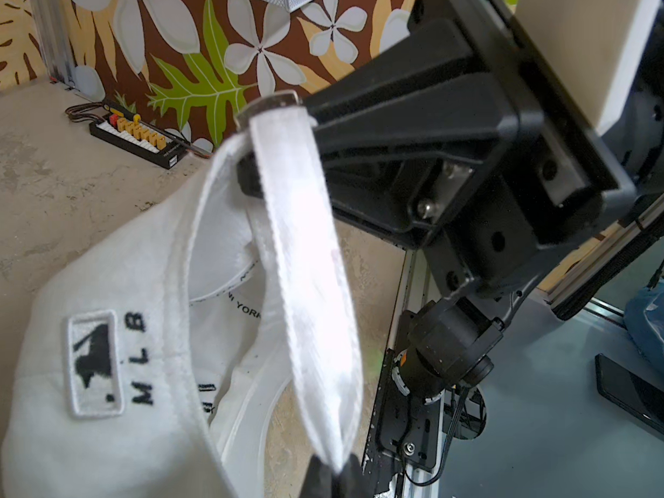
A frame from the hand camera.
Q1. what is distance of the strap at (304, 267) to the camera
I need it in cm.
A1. 8.6cm

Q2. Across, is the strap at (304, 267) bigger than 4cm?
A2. no

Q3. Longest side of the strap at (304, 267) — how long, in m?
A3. 0.088m

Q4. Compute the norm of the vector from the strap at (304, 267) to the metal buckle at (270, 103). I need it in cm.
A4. 4.8cm

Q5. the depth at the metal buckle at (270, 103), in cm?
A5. 10.3cm

